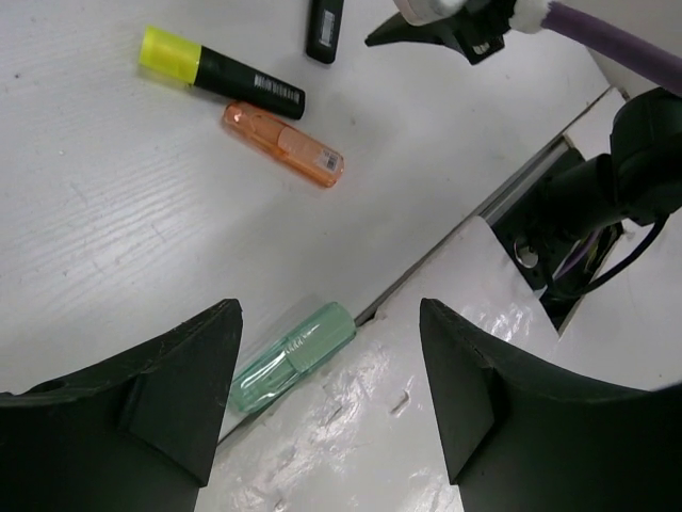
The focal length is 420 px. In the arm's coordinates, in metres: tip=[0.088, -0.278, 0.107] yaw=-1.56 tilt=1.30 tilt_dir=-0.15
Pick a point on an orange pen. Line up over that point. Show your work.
Orange pen: at (294, 148)
Where the gripper would land: (246, 349)
Error right in the picture ≈ 0.016 m
Error up in the picture ≈ 0.129 m
Picture right, in the arm's axes = (cos(yaw), sin(yaw)) = (cos(-1.56), sin(-1.56)) = (0.011, -1.000)
Picture up, in the arm's axes = (-sin(yaw), cos(yaw)) = (1.000, 0.011)
Move = error right × picture right + error up × picture up = 0.016 × (0.011, -1.000) + 0.129 × (1.000, 0.011) = (0.129, -0.015) m
Goal = tip + move = (0.088, -0.278) + (0.129, -0.015) = (0.217, -0.293) m
Distance to move = √(0.129² + (-0.015)²) = 0.130 m
Already lined up (within 0.02 m)? 0.130 ≥ 0.02, so no
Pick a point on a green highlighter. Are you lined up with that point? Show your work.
Green highlighter: at (325, 331)
Where the gripper would land: (246, 349)
Error right in the picture ≈ 0.043 m
Error up in the picture ≈ 0.013 m
Picture right, in the arm's axes = (cos(yaw), sin(yaw)) = (cos(-1.56), sin(-1.56)) = (0.011, -1.000)
Picture up, in the arm's axes = (-sin(yaw), cos(yaw)) = (1.000, 0.011)
Move = error right × picture right + error up × picture up = 0.043 × (0.011, -1.000) + 0.013 × (1.000, 0.011) = (0.013, -0.043) m
Goal = tip + move = (0.088, -0.278) + (0.013, -0.043) = (0.101, -0.321) m
Distance to move = √(0.013² + (-0.043)²) = 0.045 m
Lined up (within 0.02 m)? 0.045 ≥ 0.02, so no
